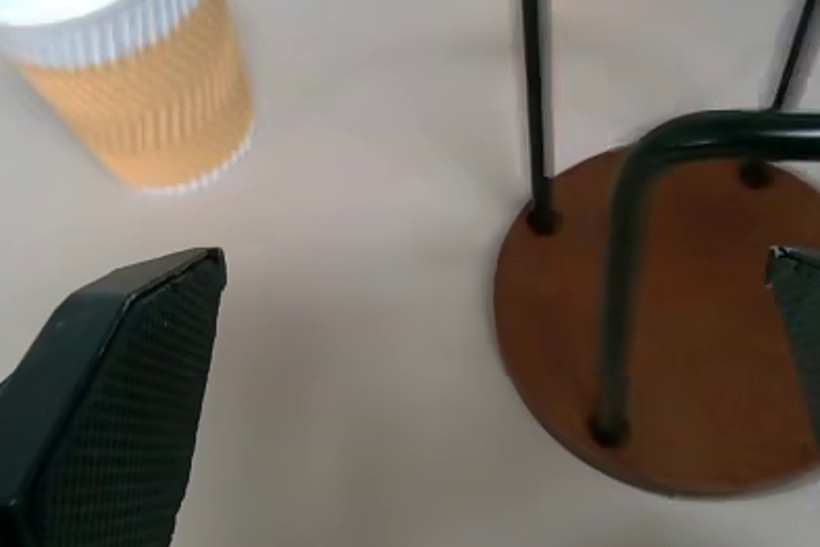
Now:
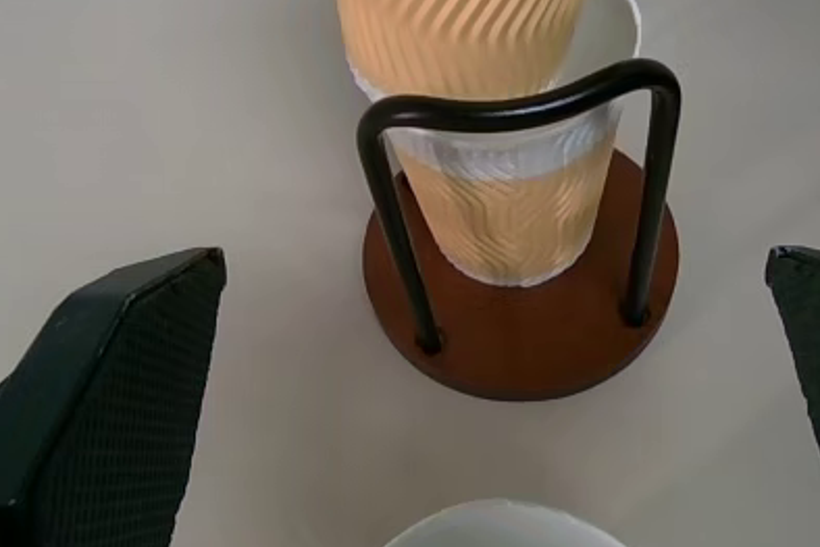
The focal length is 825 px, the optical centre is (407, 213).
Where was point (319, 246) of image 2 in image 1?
[421, 308]
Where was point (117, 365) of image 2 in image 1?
on the gripper
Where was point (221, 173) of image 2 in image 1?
[284, 226]
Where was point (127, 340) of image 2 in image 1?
on the gripper
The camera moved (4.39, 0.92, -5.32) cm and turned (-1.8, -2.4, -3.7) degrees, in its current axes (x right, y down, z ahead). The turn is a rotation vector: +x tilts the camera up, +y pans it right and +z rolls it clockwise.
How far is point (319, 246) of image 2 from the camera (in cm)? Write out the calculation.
Match in image 1: (421, 308)
Lens distortion: small
Corrected for the turn = (421, 308) rotated by (1.8, 2.4, 3.7) degrees = (450, 284)
Disparity in x = 450 - 319 = 131 px
Pixels from centre = 450 - 407 = 43 px
Depth = (focal length * move right - pixels from centre * move ahead) / disparity = (825 * 4.39 - 43 * (-5.32)) / 131 = (3621.75 - (-228.76)) / 131 = 3850.51 / 131 = 29.4 cm
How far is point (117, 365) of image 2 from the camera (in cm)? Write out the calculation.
Match in image 1: it moves with the camera, so can't triangulate
Depth: about 7.2 cm
